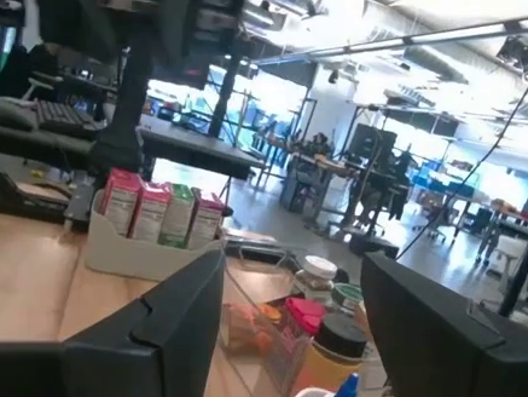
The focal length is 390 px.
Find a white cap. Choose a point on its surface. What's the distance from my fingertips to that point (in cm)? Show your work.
Where the fingertips would meet: pixel (302, 265), depth ~ 10.9 cm
White cap: pixel (317, 264), depth ~ 51.4 cm
Ahead = object depth - fingertip depth = 51.4 - 10.9 = 40.5 cm
Right of the fingertips ~ 5.9 cm
Down from the fingertips ~ 6.8 cm
Straight-line distance = sqrt(ahead**2 + right**2 + down**2) = sqrt(40.5**2 + 5.9**2 + 6.8**2) = 41.5 cm
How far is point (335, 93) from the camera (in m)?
5.102
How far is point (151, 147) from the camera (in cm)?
104.9
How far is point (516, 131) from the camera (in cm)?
457.9
